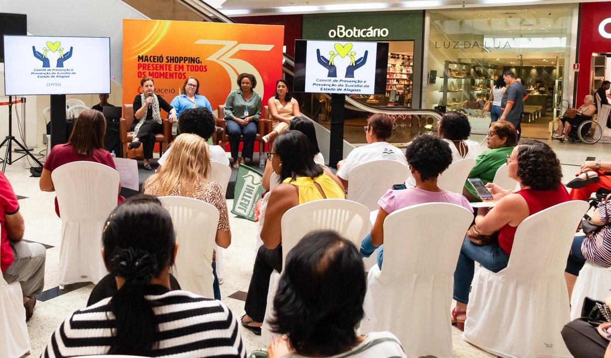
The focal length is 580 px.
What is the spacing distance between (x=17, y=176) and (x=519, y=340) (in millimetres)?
6819

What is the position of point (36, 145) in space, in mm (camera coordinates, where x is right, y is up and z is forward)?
(-4617, 581, 9891)

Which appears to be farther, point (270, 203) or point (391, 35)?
point (391, 35)

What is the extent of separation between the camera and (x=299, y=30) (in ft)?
57.0

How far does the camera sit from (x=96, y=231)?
388cm

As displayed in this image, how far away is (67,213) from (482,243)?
2.63m

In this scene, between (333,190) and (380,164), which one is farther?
(380,164)

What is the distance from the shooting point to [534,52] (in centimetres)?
1506

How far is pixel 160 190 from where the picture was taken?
303 centimetres

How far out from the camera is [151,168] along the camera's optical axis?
7.41 metres

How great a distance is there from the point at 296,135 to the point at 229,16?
1577 centimetres

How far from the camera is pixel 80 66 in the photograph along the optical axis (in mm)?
6992

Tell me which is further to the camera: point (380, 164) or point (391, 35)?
point (391, 35)

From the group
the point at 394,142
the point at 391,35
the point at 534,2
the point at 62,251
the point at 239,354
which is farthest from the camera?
the point at 391,35

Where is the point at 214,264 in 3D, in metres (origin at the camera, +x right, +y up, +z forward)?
(-0.53, -0.49, 3.35)

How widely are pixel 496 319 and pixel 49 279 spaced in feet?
9.77

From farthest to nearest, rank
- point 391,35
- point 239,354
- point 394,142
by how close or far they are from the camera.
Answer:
1. point 391,35
2. point 394,142
3. point 239,354

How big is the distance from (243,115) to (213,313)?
22.0 ft

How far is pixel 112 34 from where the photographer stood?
8.70 meters

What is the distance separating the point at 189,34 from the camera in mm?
8539

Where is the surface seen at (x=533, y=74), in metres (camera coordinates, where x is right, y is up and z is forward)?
(6.15, 2.81, 15.52)

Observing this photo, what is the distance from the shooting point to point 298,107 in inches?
332

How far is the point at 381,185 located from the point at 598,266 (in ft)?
5.39
